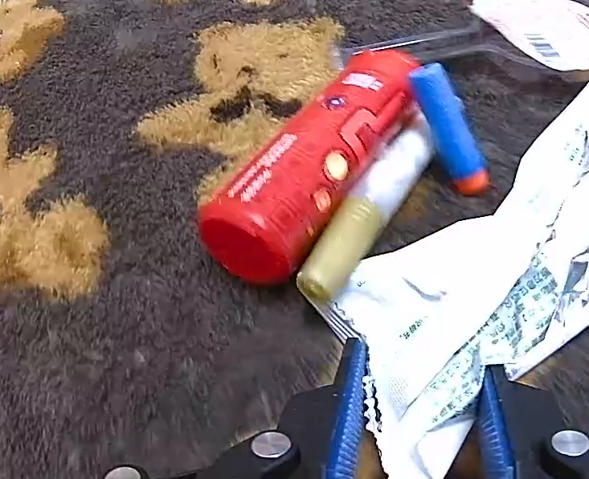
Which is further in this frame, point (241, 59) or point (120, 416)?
point (241, 59)

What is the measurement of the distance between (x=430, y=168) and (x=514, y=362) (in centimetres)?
7.6

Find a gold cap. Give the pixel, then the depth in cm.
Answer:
(366, 215), 14.0 cm

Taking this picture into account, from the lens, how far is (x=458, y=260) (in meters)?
0.12

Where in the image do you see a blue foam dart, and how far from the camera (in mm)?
[444, 127], 148 mm

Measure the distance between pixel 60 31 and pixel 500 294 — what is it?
0.888ft

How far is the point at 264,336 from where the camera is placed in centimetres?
13.7

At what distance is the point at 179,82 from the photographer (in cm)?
20.6

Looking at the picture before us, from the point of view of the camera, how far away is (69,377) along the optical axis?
0.13 metres

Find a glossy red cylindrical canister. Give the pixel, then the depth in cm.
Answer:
(312, 162), 13.5 cm

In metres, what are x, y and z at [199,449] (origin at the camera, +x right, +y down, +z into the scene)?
(-0.027, 0.054, 0.120)

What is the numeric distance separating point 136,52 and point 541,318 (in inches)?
8.34

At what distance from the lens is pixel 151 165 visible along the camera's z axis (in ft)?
0.58

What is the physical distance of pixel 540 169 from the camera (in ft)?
0.41

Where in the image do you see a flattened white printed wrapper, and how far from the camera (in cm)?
(501, 264), 11.7 cm

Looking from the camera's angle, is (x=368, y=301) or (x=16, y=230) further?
(x=16, y=230)

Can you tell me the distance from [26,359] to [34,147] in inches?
3.81

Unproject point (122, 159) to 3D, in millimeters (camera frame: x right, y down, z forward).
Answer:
(-67, -29, 181)

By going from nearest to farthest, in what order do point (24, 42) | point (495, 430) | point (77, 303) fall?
point (495, 430), point (77, 303), point (24, 42)

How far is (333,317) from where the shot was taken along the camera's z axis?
0.444ft

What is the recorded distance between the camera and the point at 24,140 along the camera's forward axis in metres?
0.20
